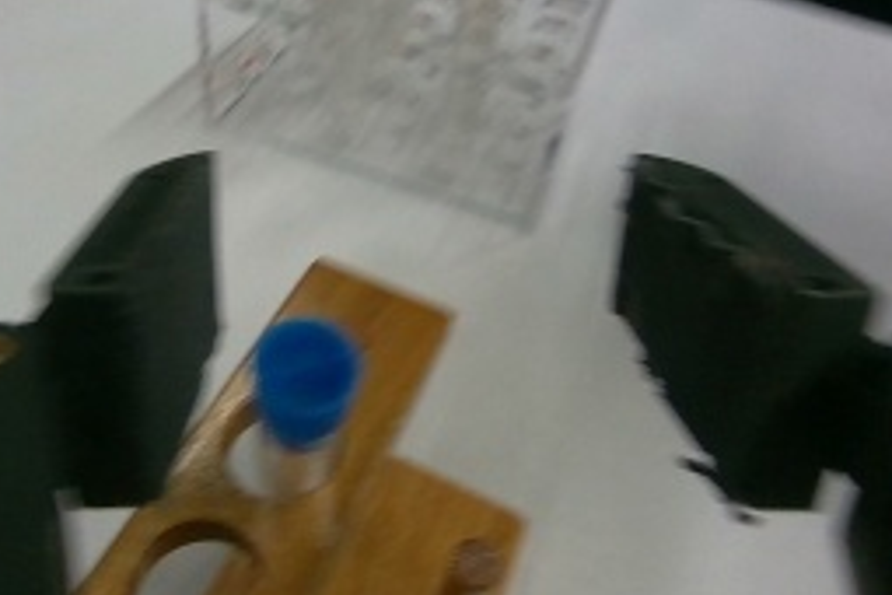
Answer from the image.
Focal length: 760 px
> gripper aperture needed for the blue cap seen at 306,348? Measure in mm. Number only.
14
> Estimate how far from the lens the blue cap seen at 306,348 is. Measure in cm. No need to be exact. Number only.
12
